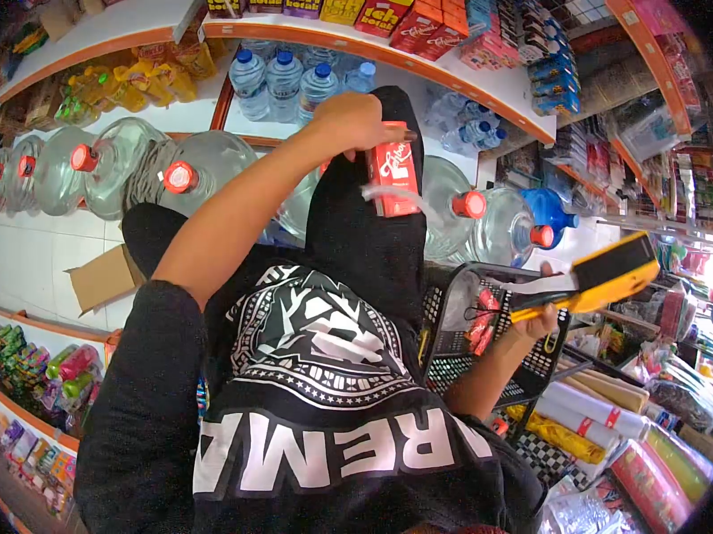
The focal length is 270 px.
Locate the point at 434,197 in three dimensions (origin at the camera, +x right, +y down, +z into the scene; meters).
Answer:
(0.233, -0.207, 0.777)

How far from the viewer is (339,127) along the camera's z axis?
0.753 feet

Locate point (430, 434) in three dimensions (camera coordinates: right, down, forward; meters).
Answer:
(0.063, 0.138, 0.191)

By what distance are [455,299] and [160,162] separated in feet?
3.049

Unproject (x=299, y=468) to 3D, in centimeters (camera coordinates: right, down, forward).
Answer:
(-3.6, 13.1, 13.9)

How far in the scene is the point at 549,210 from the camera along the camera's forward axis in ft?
3.093

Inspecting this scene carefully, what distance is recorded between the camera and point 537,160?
0.977 m

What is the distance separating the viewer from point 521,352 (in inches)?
13.18

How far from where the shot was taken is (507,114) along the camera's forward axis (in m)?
0.503

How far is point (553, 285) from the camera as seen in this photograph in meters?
0.254

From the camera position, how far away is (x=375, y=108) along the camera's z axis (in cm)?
24.9

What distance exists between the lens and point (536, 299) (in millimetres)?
271

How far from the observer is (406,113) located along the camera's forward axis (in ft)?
1.275
